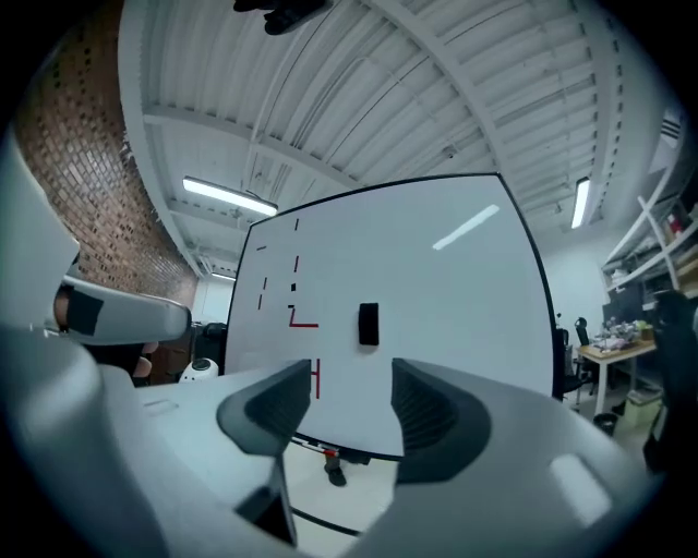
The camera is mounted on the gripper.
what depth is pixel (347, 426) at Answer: 0.36 m.
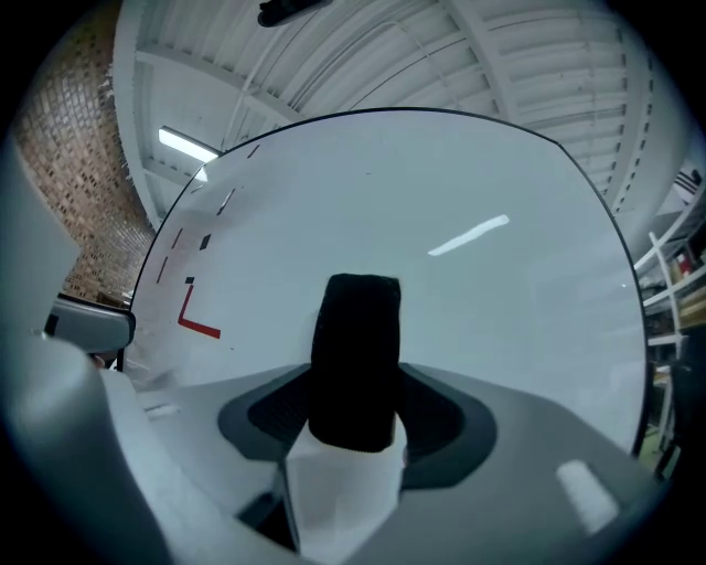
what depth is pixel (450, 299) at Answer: 0.13 m.
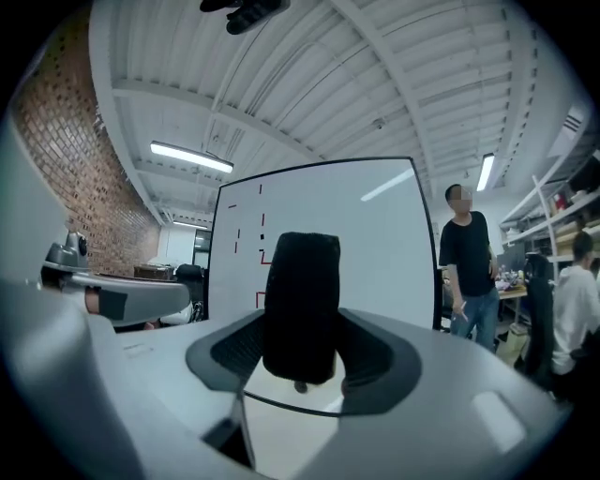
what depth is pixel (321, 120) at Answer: 1.51 m.
